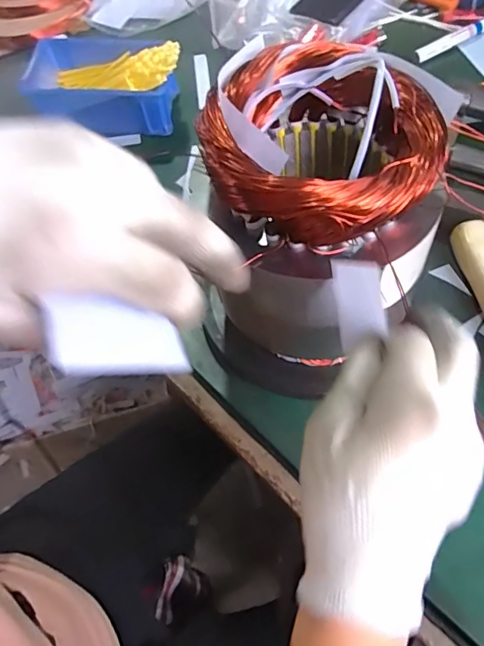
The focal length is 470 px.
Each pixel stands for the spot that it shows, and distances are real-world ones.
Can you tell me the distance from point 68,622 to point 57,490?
17.4 cm

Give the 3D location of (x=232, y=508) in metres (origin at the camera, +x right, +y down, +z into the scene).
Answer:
(-0.009, 0.424, 1.068)

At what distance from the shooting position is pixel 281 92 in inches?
11.21

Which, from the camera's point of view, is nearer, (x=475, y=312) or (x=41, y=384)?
(x=475, y=312)

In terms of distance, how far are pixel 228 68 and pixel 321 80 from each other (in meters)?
0.057

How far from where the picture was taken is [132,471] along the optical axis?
0.585 m

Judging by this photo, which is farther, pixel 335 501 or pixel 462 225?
pixel 462 225

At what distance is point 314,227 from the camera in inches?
8.88

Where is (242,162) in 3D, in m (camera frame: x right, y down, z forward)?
(0.003, -0.083, 0.245)

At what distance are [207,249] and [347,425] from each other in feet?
0.296

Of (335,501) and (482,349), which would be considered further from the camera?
(482,349)

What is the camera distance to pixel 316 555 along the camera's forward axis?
7.27 inches

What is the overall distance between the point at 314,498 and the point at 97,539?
0.413 metres

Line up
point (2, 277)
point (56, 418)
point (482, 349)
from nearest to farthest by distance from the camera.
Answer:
point (2, 277) → point (482, 349) → point (56, 418)

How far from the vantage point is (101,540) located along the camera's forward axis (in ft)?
1.715

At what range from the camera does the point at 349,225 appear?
22.3 centimetres

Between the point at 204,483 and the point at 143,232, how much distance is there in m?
0.508

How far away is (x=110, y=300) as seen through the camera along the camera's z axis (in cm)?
17.6

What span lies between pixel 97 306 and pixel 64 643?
355mm

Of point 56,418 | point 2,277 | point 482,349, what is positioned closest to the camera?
point 2,277

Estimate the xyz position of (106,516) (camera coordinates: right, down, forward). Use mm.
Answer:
(-144, 217, 542)

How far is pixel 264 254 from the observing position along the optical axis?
0.258 m

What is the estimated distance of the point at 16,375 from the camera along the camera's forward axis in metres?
1.035
